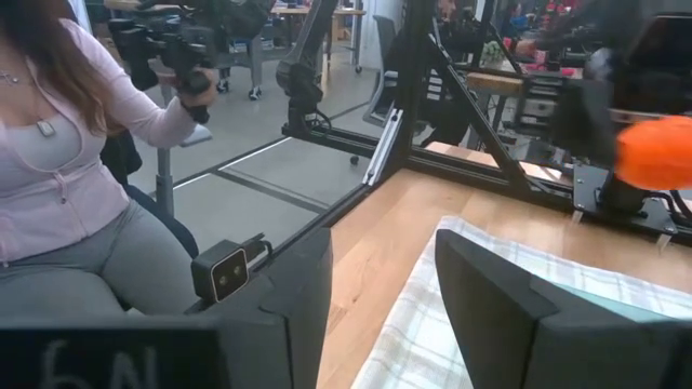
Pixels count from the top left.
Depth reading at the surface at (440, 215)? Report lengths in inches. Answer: 20.6 inches.
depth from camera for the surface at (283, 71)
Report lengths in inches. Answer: 28.4 inches.
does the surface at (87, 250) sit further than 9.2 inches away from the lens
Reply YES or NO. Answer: YES.
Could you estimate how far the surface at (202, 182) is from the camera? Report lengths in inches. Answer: 94.4 inches.
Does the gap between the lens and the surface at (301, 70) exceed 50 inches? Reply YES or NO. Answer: NO.
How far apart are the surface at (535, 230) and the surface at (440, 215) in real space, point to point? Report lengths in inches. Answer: 5.3 inches.
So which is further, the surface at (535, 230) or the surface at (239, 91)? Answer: The surface at (239, 91).
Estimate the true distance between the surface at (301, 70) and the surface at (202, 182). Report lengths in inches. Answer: 75.1 inches.
